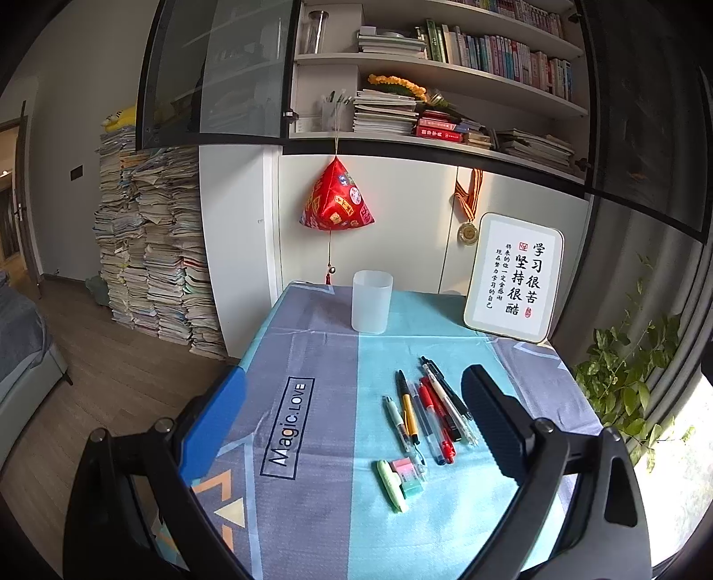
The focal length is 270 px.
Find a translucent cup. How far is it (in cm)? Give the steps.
Position in the image: (372, 302)
Endpoints: (370, 334), (373, 270)
Apparent span = √((373 − 370)² + (334 − 270)²) = 64 px
Real span ≈ 11.6 cm
Distance from the camera = focal length × real span / apparent span = 270 × 11.6 / 64 = 48.9 cm
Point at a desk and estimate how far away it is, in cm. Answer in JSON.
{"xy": [312, 513], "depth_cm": 20.3}
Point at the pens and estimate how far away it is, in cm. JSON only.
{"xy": [431, 415], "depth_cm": 32.8}
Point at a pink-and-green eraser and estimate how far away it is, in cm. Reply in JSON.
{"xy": [408, 474], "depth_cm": 24.8}
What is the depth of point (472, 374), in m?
0.10
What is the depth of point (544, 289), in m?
0.46
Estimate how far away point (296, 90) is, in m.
0.68
